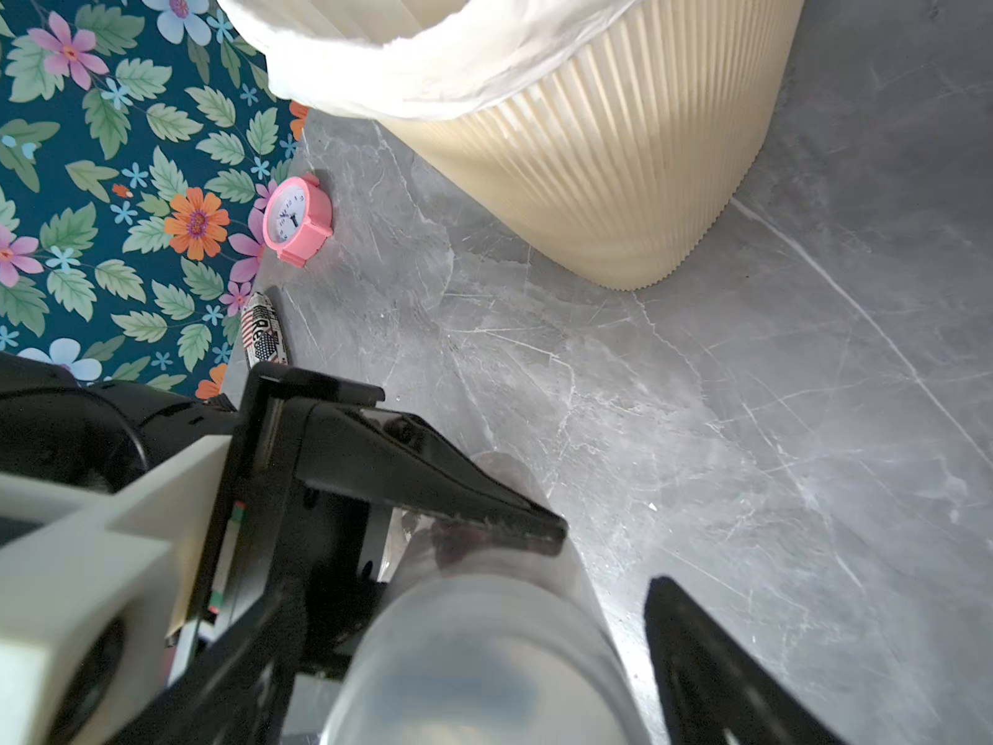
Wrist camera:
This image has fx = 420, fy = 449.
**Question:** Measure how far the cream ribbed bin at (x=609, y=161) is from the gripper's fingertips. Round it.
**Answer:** Estimated at 7 inches.

